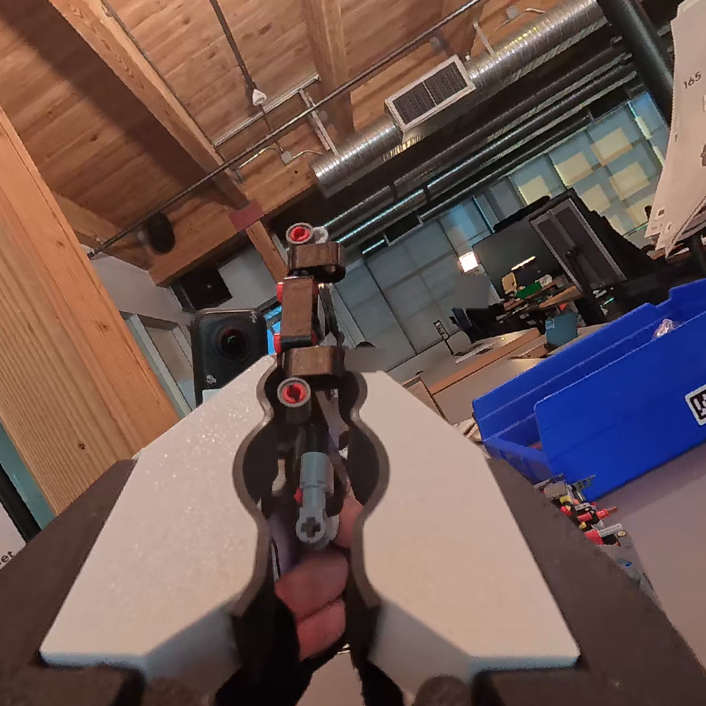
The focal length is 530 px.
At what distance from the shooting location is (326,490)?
118 mm

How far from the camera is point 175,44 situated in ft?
12.04

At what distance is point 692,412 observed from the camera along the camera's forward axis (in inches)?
18.97

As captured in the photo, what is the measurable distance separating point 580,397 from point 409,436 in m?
0.42

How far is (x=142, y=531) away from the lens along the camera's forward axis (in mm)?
74

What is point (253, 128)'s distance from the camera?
5.13 metres

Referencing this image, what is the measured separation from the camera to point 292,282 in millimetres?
135

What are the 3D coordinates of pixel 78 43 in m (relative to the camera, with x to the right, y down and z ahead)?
(-1.628, -1.766, 3.179)

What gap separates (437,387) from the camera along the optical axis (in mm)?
2035

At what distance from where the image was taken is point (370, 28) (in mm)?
4807

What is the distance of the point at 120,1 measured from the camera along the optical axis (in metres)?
3.13

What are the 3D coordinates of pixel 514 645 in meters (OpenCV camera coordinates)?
(0.019, 0.036, 0.063)

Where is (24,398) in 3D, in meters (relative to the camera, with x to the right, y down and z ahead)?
(-0.468, 0.071, 0.708)
